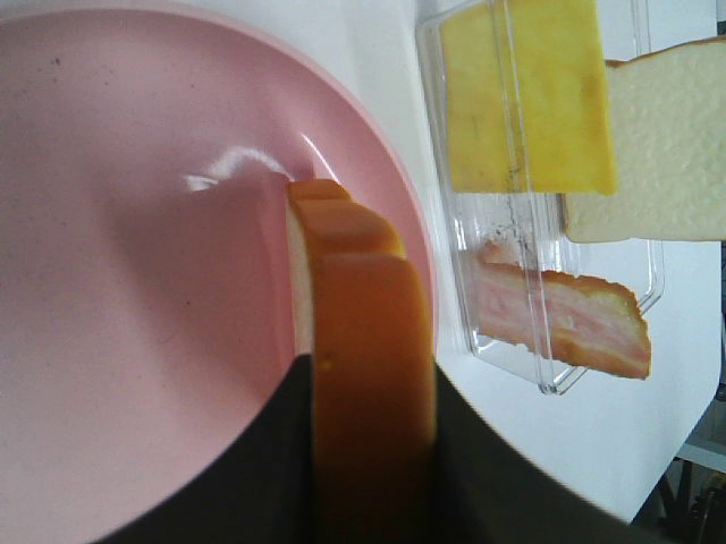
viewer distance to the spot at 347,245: 103 mm
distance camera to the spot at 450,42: 247 mm
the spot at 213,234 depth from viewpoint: 190 mm
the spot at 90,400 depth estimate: 169 mm
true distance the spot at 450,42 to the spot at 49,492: 223 mm
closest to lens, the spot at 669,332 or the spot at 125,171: The spot at 125,171
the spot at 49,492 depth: 163 mm
